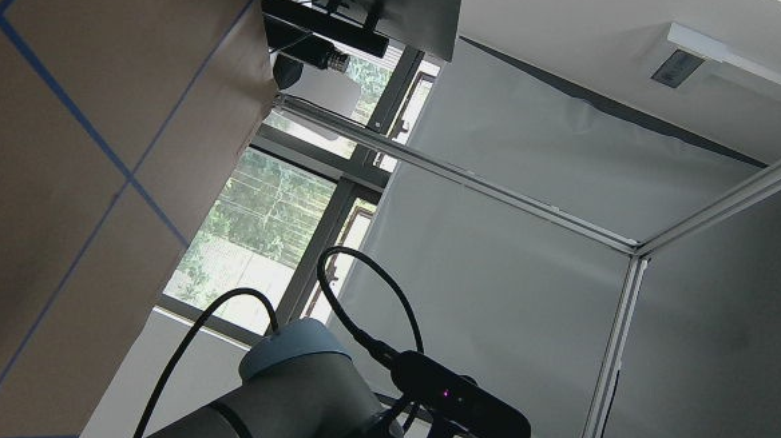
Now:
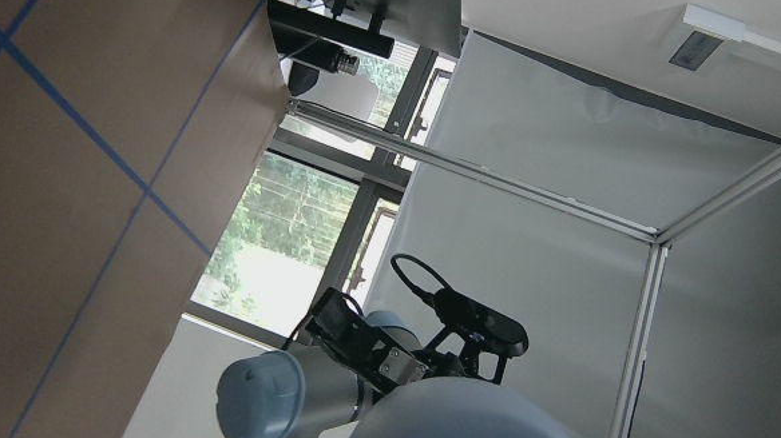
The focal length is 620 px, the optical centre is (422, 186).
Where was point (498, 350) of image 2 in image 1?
moved
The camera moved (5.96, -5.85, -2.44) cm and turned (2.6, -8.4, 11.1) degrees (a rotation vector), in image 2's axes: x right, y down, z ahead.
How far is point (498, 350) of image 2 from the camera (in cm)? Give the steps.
Same point in image 1: it moved, so can't triangulate
Estimated depth ≈ 63.0 cm
